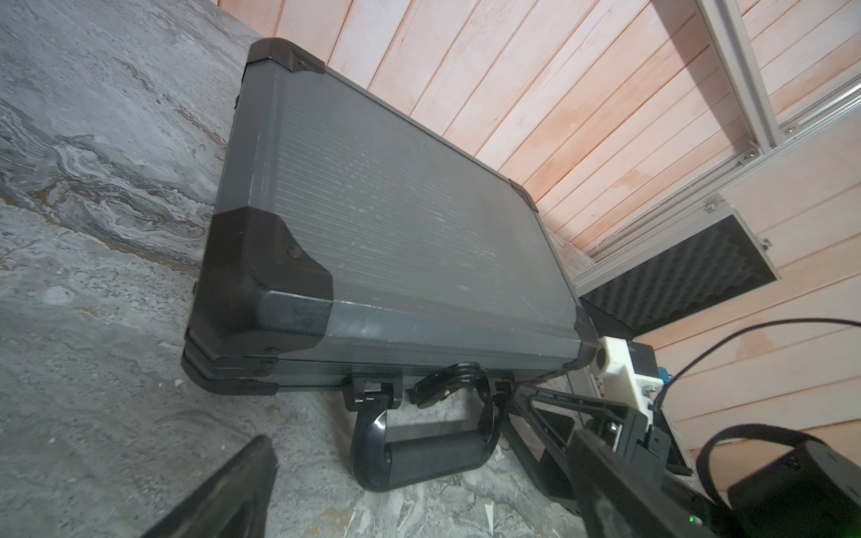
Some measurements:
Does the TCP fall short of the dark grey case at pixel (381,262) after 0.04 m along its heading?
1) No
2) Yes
2) Yes
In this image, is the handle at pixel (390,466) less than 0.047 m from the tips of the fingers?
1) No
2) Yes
1) No
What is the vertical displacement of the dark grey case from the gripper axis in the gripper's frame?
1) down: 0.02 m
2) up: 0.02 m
2) up: 0.02 m
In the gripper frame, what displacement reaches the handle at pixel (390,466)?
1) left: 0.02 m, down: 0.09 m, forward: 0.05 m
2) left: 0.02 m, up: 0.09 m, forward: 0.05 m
1) left: 0.02 m, down: 0.09 m, forward: 0.05 m
